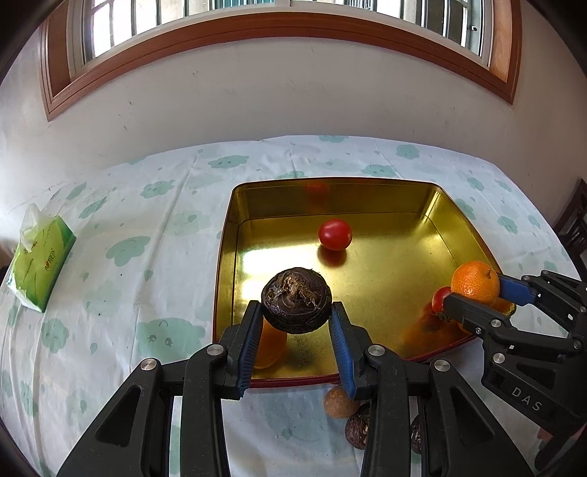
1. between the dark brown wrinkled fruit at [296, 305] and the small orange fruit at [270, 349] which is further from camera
small orange fruit
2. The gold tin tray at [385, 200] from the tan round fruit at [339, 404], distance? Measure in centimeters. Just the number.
21.4
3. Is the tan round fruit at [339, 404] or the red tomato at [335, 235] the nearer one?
tan round fruit
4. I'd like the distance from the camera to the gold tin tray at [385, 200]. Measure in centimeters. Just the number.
24.3
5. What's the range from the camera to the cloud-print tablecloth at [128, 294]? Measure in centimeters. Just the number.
17.9
